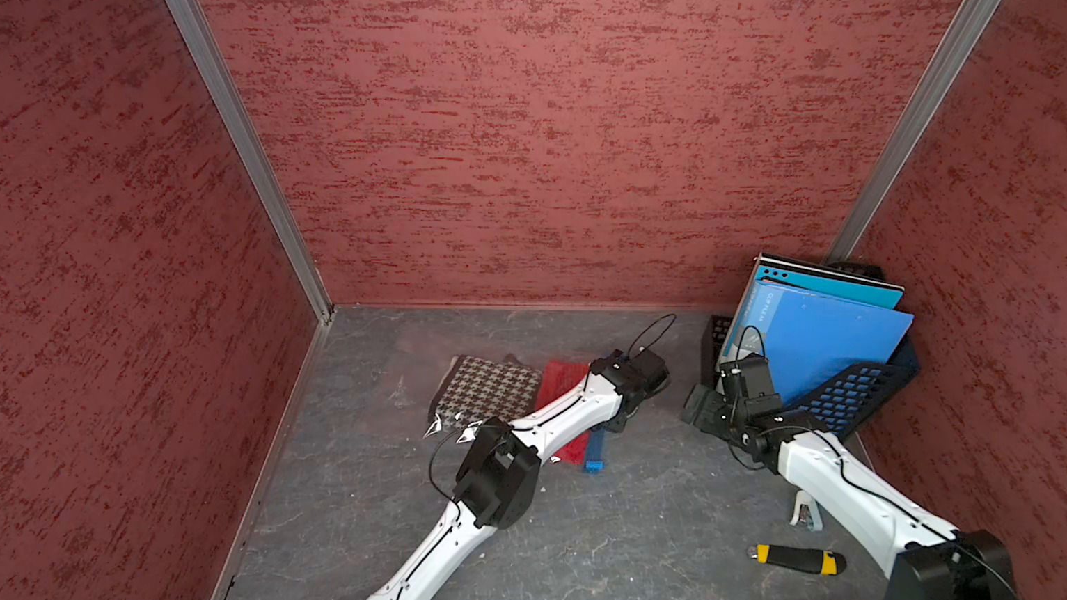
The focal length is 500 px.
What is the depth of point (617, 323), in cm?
122.1
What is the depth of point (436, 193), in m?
1.020
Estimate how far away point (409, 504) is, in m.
0.918
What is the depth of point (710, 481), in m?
0.955
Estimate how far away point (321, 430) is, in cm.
102.1
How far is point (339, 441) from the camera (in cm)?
99.6
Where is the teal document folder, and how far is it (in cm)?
(769, 271), 87.6 cm
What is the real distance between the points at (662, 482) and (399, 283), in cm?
75.6
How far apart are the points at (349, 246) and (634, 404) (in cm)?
74.1
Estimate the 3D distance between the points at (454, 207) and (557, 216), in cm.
21.5
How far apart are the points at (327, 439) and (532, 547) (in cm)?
46.1
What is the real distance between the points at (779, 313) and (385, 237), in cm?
81.2
